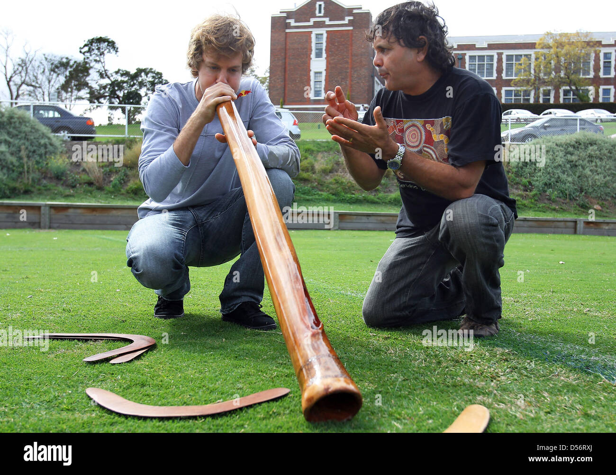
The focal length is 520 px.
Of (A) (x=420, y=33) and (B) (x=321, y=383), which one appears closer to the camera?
(B) (x=321, y=383)

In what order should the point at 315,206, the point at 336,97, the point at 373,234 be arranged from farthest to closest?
the point at 315,206, the point at 373,234, the point at 336,97

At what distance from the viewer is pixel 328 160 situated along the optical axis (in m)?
17.7

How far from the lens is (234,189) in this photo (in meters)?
2.96

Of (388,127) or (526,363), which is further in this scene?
(388,127)

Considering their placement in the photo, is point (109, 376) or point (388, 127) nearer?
point (109, 376)

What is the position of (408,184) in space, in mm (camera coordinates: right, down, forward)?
(572, -299, 2928)

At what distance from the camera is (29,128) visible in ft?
51.3

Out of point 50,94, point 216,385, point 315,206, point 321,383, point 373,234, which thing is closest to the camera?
point 321,383

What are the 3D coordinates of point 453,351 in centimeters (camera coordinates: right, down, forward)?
(65, 51, 231)

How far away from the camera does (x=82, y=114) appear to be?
1809 cm

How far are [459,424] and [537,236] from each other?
11295mm

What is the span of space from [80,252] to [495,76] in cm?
4708

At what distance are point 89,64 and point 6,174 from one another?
86.1ft

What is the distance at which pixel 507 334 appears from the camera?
8.76ft

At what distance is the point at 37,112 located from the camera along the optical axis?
1748 centimetres

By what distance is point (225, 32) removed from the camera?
2.68 meters

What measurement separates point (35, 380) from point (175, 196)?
4.35 ft

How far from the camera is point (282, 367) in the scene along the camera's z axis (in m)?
2.04

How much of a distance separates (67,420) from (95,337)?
0.98 metres

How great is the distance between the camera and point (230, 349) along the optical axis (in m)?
2.31

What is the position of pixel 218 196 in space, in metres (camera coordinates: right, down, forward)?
(-0.52, -0.24, 2.98)

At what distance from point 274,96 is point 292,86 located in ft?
5.10
